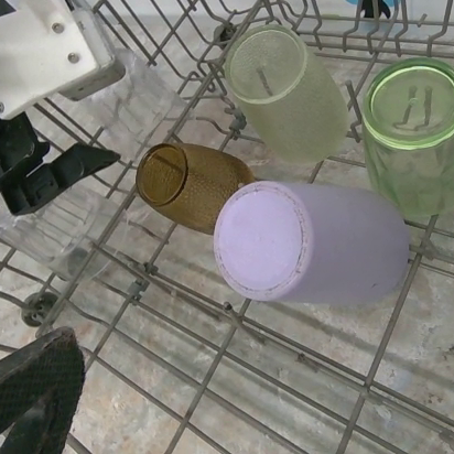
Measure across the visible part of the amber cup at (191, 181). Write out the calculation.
True size ≈ 6.2 cm
Edge pixels: (169, 218), (211, 149)
Size in pixels = sqrt((211 - 169)^2 + (218 - 149)^2) = 81 px
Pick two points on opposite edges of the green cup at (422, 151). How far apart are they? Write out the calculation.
True size ≈ 11.0 cm
Edge pixels: (408, 60), (432, 215)
Size in pixels = sqrt((432 - 408)^2 + (215 - 60)^2) = 157 px
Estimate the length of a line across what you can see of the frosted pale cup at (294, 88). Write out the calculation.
True size ≈ 6.7 cm
Edge pixels: (250, 124), (323, 66)
Size in pixels = sqrt((323 - 250)^2 + (124 - 66)^2) = 93 px
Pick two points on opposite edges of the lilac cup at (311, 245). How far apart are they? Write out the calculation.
True size ≈ 6.2 cm
Edge pixels: (309, 302), (314, 184)
Size in pixels = sqrt((314 - 309)^2 + (302 - 184)^2) = 118 px
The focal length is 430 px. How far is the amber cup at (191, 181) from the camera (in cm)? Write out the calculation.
Depth = focal length * true size / size in pixels = 430 * 6.2 / 81 = 32.9 cm
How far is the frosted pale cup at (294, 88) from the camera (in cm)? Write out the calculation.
Depth = focal length * true size / size in pixels = 430 * 6.7 / 93 = 31.0 cm
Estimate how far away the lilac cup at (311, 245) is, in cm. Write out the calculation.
Depth = focal length * true size / size in pixels = 430 * 6.2 / 118 = 22.6 cm
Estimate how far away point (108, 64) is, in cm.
25.3
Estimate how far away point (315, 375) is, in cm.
32.4
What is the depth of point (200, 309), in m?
0.384
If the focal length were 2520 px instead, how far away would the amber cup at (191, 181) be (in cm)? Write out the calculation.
Depth = focal length * true size / size in pixels = 2520 * 6.2 / 81 = 192.9 cm
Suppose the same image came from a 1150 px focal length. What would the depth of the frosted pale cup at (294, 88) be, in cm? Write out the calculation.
Depth = focal length * true size / size in pixels = 1150 * 6.7 / 93 = 82.8 cm
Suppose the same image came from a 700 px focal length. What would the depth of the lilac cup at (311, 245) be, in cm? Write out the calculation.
Depth = focal length * true size / size in pixels = 700 * 6.2 / 118 = 36.8 cm
